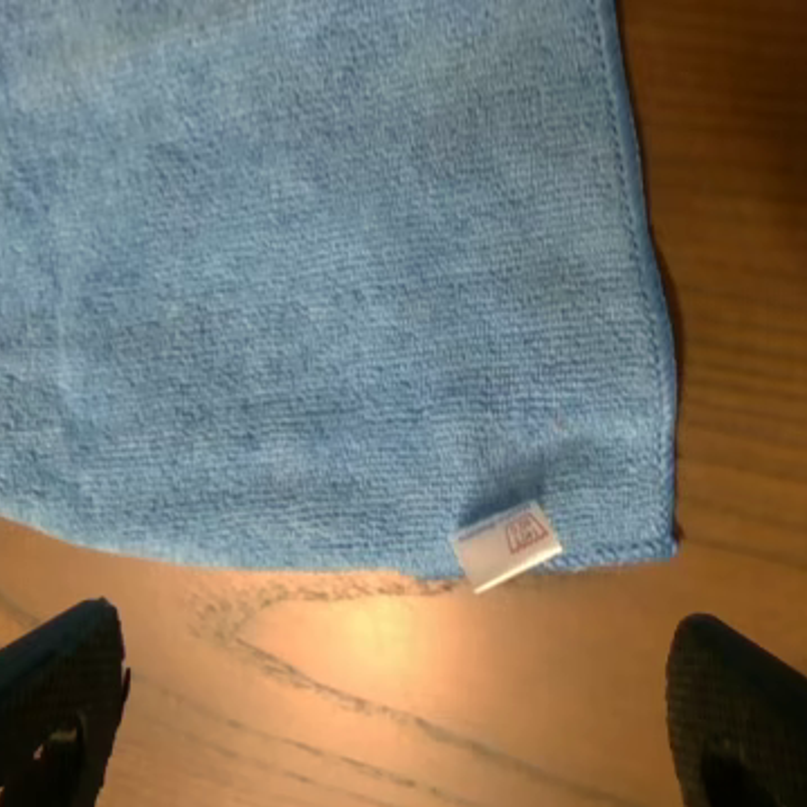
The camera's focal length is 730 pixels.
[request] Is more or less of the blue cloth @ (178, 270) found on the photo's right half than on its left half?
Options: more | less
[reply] less
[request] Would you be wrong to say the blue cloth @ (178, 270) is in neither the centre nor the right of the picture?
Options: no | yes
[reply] no
